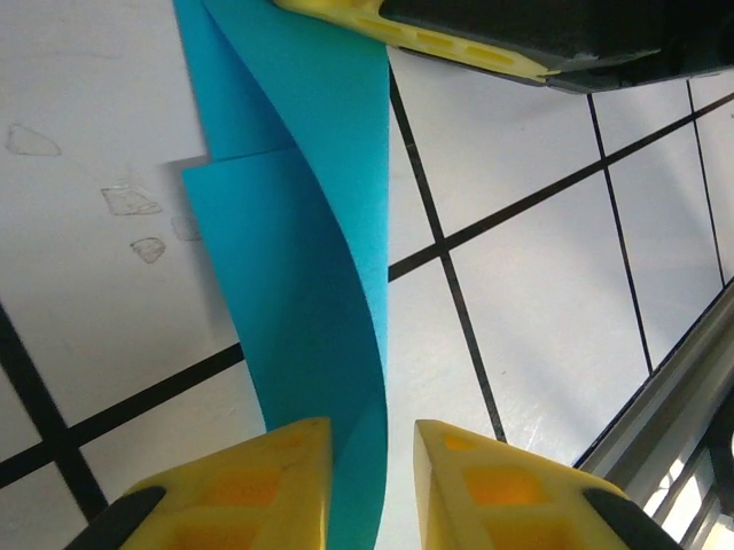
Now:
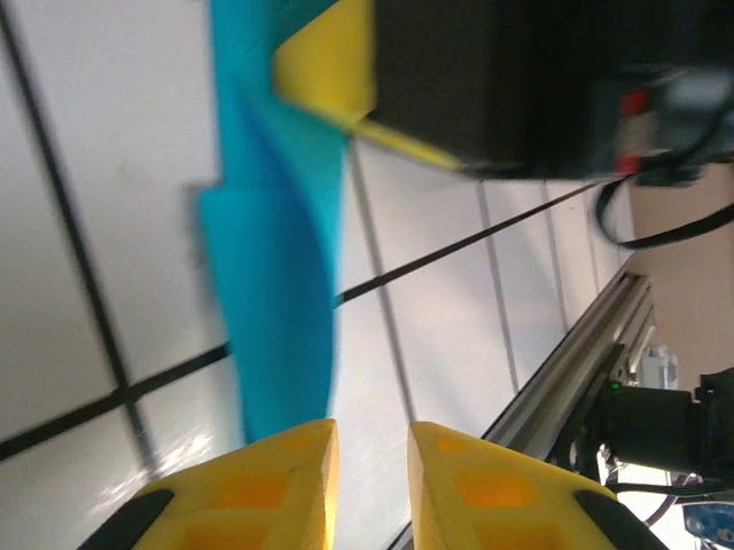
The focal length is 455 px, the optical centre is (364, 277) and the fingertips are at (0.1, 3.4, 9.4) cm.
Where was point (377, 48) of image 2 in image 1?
out of view
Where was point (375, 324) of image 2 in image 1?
[439, 304]
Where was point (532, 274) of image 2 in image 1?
[670, 209]
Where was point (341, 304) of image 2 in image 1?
[388, 281]
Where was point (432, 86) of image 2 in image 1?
out of view
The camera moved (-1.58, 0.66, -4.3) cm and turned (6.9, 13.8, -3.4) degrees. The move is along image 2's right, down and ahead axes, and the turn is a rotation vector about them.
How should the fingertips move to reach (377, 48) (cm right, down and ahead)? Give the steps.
Match in image 1: out of view, so can't triangulate
Depth: about 12.0 cm
Right of the camera = (x - centre x) * depth / focal length = (377 - 364) * 12.0 / 455 = 0.3 cm
Down from the camera = (y - centre y) * depth / focal length = (48 - 277) * 12.0 / 455 = -6.0 cm
Offset = (right, down, depth) - fingertips = (0.3, -6.0, 12.0) - (0.1, 3.4, 9.4) = (0.2, -9.4, 2.6) cm
Between the fingers? no
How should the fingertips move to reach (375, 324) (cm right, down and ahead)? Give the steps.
Match in image 1: (439, 304)
Lens distortion: small
Corrected for the turn = (439, 304) rotated by (-6.9, -13.8, 3.4) degrees = (326, 361)
Disparity in x = 326 - 375 = -49 px
Pixels from centre = 326 - 364 = -38 px
Depth = (focal length * move right - pixels from centre * move ahead) / disparity = (455 * (-1.58) - (-38) * (-4.3)) / (-49) = (-718.9 - 163.4) / (-49) = -882.3 / (-49) = 18.0 cm
Right of the camera = (x - centre x) * depth / focal length = (375 - 364) * 18.0 / 455 = 0.4 cm
Down from the camera = (y - centre y) * depth / focal length = (324 - 277) * 18.0 / 455 = 1.9 cm
Offset = (right, down, depth) - fingertips = (0.4, 1.9, 18.0) - (0.1, 3.4, 9.4) = (0.3, -1.5, 8.6) cm
Between the fingers? no
